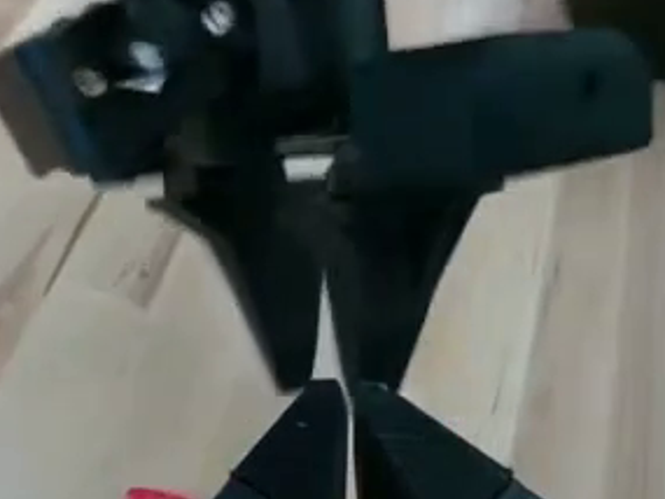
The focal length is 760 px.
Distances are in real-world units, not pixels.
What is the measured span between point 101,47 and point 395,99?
0.064 meters

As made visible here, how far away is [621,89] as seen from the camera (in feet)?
0.542

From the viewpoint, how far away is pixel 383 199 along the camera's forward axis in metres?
0.183

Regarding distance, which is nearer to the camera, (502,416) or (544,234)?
(502,416)

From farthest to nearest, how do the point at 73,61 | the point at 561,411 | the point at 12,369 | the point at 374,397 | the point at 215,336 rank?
the point at 561,411 > the point at 215,336 > the point at 12,369 > the point at 73,61 > the point at 374,397

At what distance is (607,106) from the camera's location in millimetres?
163

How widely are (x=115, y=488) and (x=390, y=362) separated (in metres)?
0.143

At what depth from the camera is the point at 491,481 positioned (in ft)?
0.244

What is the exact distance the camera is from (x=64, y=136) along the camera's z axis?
171mm

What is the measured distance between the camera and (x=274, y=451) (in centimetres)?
8.0

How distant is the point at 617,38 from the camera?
16.5 cm

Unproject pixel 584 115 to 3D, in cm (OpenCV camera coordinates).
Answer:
(5.1, -2.7, 15.9)

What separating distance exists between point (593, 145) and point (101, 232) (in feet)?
0.826

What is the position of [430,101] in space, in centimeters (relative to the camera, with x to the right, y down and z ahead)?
(1.9, -2.9, 15.1)

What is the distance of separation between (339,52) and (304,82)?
0.039ft

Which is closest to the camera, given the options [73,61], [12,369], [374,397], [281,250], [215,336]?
[374,397]

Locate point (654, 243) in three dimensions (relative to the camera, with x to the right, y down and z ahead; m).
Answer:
(0.177, -0.003, 0.430)

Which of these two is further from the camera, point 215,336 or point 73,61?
point 215,336

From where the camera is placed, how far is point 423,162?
15.5 cm

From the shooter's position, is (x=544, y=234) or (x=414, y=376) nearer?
(x=414, y=376)

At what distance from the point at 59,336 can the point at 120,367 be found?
0.098 feet

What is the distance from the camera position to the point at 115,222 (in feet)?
1.170

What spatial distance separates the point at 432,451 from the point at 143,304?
0.275 meters
